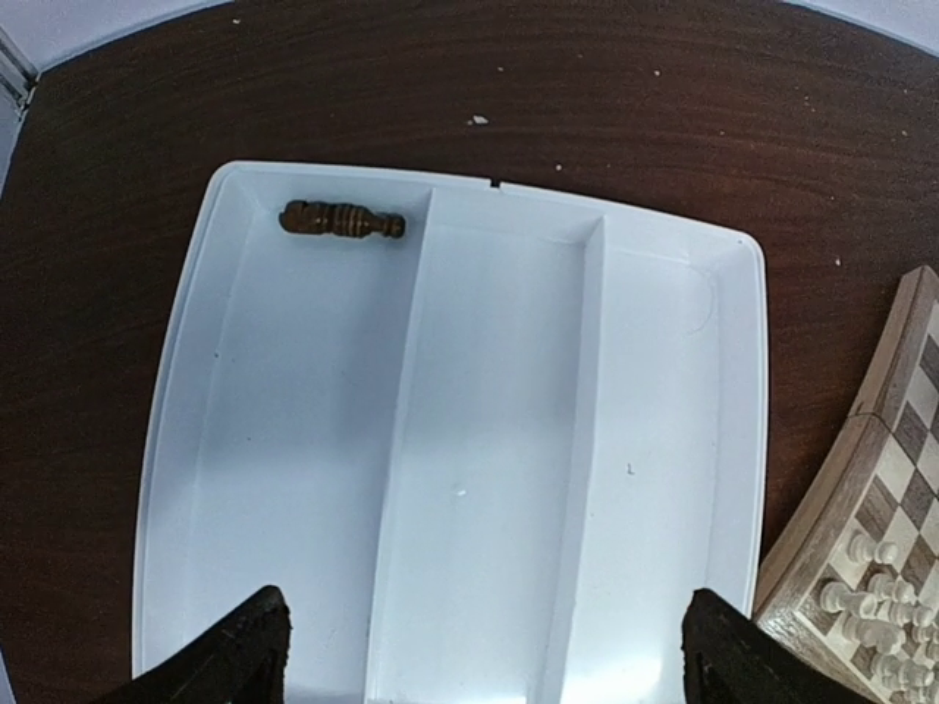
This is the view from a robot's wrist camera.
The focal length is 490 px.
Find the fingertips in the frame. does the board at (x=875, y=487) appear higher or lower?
Higher.

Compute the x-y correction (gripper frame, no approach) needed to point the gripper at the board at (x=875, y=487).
0.218 m to the right / 0.062 m down.

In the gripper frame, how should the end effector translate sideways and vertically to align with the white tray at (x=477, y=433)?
0.005 m to the left / 0.034 m down.

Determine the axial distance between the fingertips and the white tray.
About 0.129 m.

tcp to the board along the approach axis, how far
About 0.104 m.

